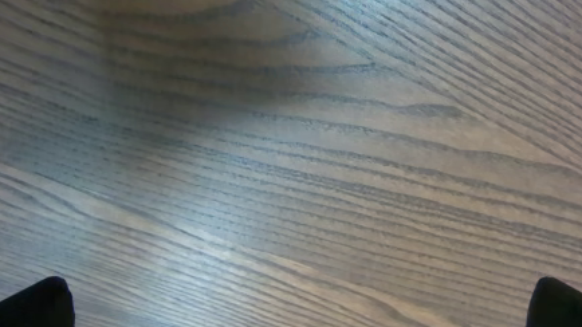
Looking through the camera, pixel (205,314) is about 0.27 meters away.
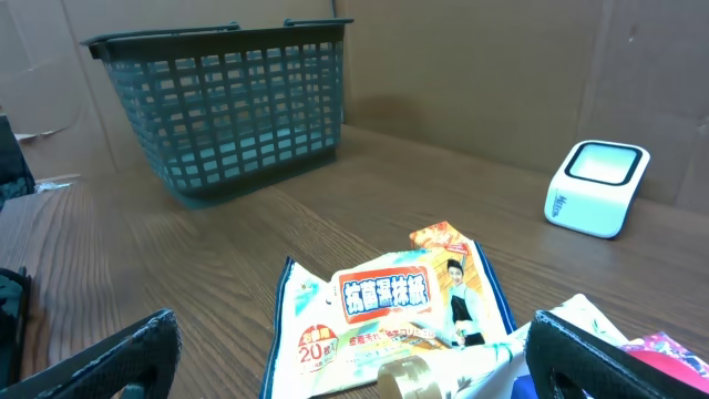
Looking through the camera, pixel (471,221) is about 0.51 meters away.
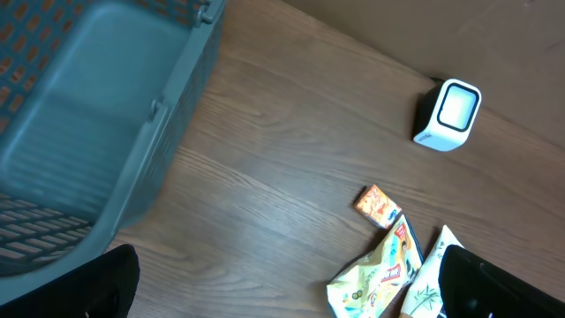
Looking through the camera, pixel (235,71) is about 0.56 meters away.
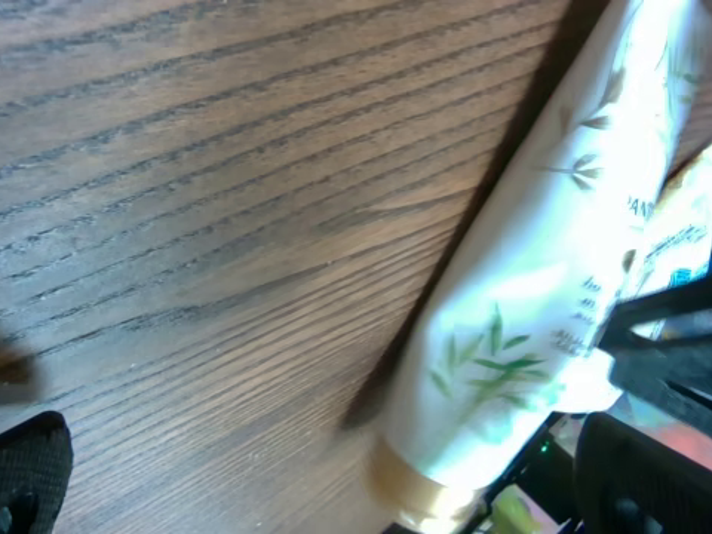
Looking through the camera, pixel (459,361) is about 0.18 meters away.
